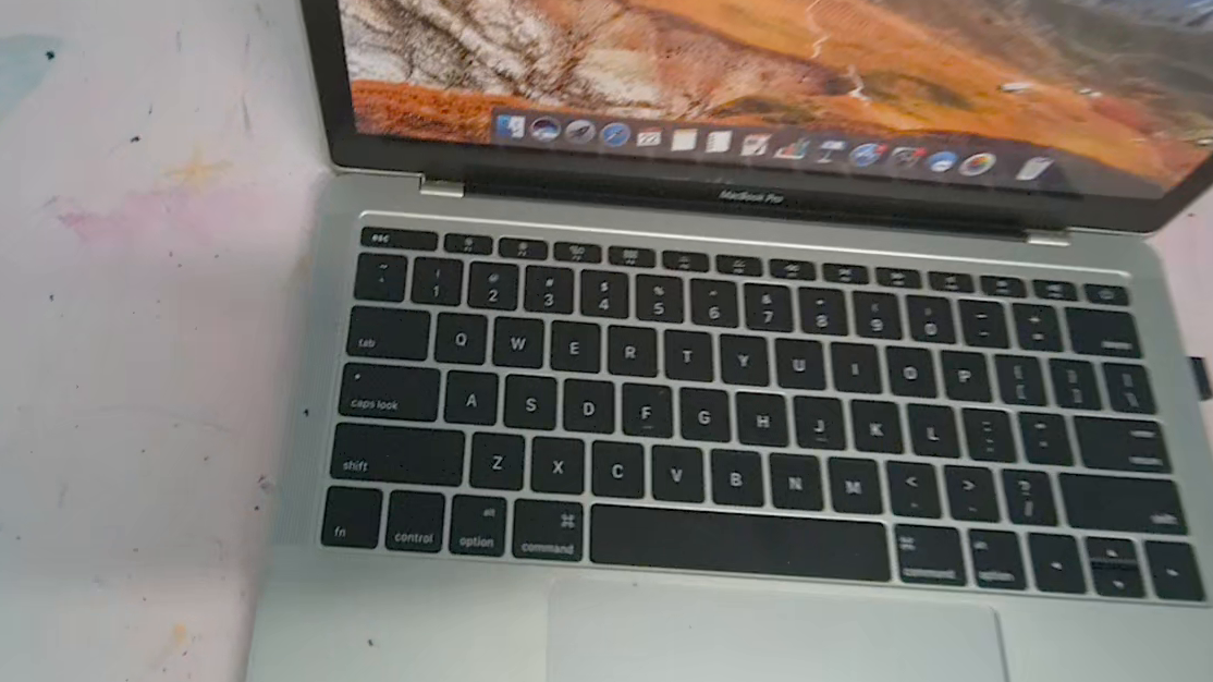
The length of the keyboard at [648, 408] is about 11.0 inches.
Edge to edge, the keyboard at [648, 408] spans 4.0 inches.
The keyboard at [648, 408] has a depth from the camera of 9.4 inches.
